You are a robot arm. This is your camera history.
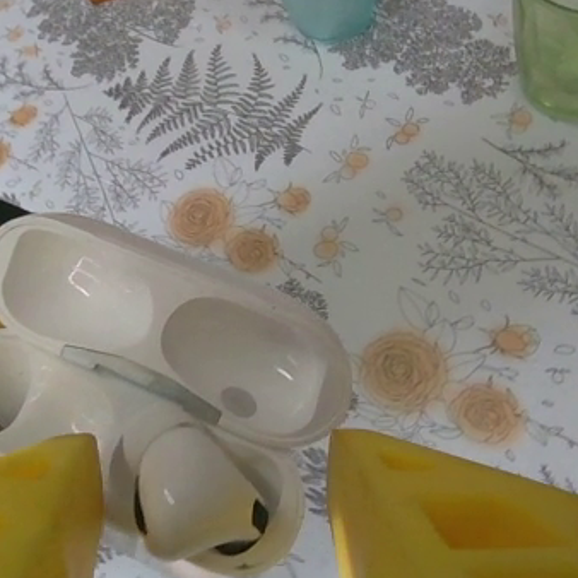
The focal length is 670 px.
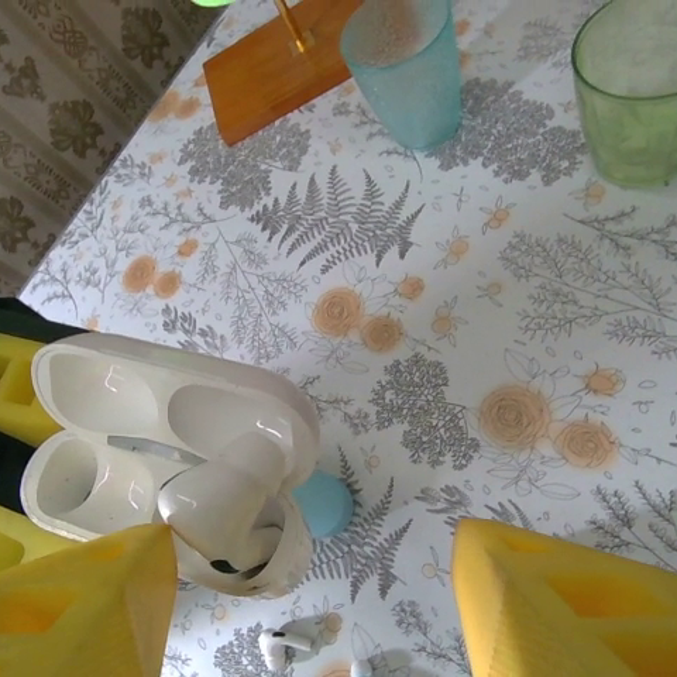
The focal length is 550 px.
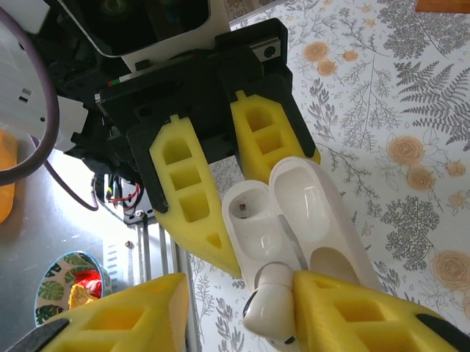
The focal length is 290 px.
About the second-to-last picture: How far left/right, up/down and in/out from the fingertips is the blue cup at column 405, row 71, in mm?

Move the gripper 65 mm to the right, 78 mm up and 326 mm forward.

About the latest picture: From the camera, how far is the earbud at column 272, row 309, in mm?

Roughly 83 mm.

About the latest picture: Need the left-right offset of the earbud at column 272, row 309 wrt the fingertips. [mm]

It's 9 mm to the right.

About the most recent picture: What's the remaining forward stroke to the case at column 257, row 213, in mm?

Close to 24 mm.

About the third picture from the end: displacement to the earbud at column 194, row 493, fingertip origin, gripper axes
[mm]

3 mm to the left, 2 mm down and 3 mm back to get there.

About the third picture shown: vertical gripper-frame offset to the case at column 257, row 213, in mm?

13 mm up in the tool frame.

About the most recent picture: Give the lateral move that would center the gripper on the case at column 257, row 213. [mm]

Probably 7 mm to the right.

